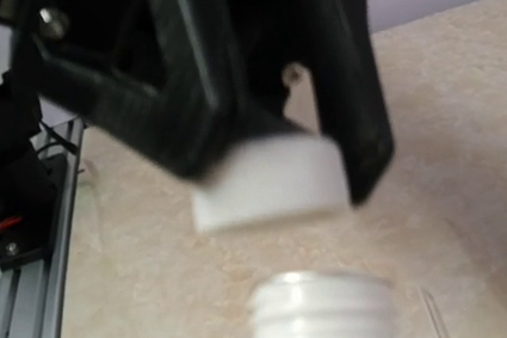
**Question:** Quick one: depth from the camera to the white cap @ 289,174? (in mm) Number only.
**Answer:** 89

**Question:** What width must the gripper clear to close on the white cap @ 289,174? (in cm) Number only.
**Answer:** 1.2

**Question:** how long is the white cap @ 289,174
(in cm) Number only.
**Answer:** 2.4

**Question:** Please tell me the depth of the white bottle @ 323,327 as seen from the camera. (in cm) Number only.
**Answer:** 7.8

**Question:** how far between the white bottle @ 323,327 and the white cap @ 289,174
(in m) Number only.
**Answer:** 0.023

